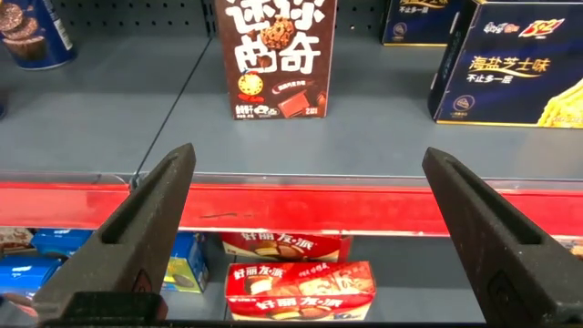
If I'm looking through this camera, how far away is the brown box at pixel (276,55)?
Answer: 0.244 metres
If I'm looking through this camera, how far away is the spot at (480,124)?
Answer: 0.281 metres
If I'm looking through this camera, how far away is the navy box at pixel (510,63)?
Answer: 0.242 metres
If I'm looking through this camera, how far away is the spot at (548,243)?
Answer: 0.076 metres
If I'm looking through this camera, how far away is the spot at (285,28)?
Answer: 0.231 metres
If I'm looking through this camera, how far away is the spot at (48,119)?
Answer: 0.293 metres
